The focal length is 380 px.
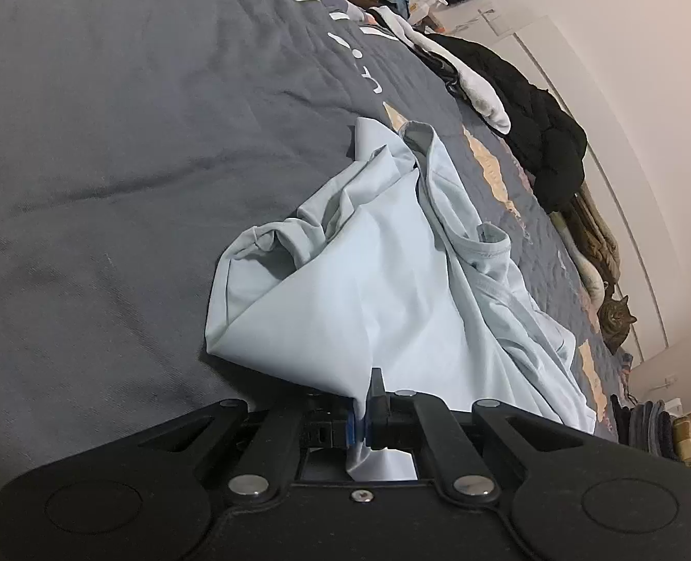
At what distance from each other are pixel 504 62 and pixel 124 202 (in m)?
1.557

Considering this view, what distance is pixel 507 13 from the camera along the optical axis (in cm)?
136.0

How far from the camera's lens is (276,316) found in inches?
5.05

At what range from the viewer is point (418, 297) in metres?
0.198

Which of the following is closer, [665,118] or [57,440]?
[57,440]

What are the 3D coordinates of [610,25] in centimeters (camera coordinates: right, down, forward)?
(117.0, -115.2, 112.8)

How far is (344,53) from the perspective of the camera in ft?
1.117

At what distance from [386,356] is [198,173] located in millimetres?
115

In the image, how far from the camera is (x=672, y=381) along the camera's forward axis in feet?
5.100

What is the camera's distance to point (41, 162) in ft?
0.314

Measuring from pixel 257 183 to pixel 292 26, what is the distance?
216 mm

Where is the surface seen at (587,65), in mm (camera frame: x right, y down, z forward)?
(1059, -960, 1260)

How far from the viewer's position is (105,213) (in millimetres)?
111

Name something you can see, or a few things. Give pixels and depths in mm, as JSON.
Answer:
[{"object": "pale blue garment", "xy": [383, 271], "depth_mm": 192}, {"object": "grey bedspread", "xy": [95, 148], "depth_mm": 115}, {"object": "black garment", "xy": [533, 117], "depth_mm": 1167}]

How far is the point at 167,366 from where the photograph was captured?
10.4 cm

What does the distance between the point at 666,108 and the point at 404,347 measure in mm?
1870

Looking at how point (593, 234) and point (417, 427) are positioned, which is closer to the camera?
point (417, 427)

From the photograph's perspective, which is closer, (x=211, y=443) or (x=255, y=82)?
(x=211, y=443)
